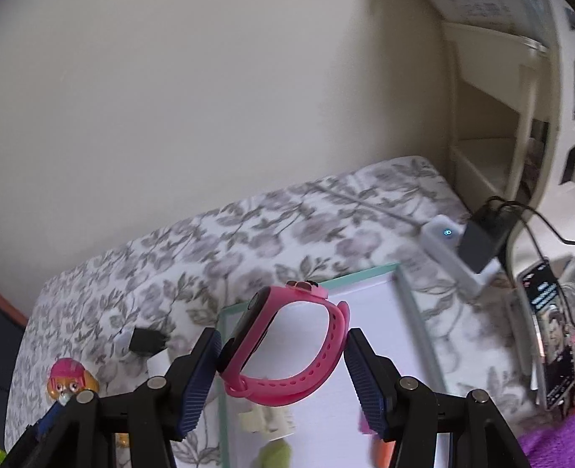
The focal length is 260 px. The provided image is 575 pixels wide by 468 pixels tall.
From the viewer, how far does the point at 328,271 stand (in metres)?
0.344

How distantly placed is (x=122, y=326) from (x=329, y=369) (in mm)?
441

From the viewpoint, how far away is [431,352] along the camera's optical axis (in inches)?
8.23

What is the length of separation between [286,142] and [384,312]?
0.343 metres

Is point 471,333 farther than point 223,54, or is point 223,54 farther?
point 223,54

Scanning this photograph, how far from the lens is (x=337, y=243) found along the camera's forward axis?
0.371m

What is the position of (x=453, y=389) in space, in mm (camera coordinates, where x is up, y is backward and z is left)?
(-154, -191, -176)

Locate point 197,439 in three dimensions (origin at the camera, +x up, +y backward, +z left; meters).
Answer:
(-0.243, -0.225, 0.109)

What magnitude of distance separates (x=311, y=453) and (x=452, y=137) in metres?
0.602

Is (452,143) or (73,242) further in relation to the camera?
(73,242)

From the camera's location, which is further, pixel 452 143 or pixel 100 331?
pixel 452 143

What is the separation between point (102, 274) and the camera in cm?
52.5

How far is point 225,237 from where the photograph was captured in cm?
45.7

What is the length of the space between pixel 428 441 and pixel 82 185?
0.707 meters

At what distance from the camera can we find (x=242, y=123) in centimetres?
43.6

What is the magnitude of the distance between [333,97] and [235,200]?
282 mm

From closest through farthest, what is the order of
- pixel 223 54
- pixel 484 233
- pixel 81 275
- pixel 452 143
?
1. pixel 484 233
2. pixel 223 54
3. pixel 452 143
4. pixel 81 275

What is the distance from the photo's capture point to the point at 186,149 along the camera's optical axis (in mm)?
458

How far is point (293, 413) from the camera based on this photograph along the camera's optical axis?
8.86 inches

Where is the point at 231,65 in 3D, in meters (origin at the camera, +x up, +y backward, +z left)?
(0.288, -0.363, 0.090)

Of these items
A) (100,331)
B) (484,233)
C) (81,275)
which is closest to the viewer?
(484,233)

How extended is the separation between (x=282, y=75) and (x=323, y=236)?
0.283 meters

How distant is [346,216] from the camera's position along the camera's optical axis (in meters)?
0.404
